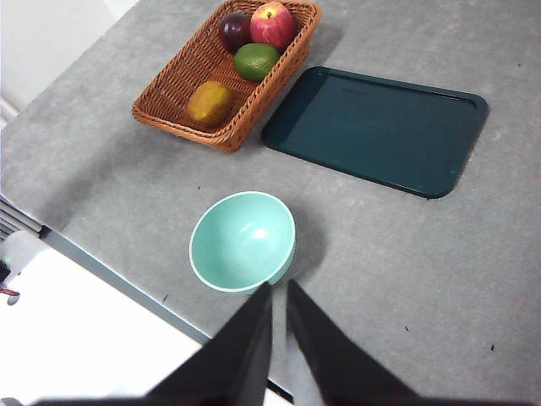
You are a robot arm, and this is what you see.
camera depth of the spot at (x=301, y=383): 9 centimeters
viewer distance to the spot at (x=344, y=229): 44 centimeters
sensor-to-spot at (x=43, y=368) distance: 45 centimeters
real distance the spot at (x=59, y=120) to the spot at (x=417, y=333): 69 centimeters
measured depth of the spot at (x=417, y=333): 37 centimeters
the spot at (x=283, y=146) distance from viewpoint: 53 centimeters
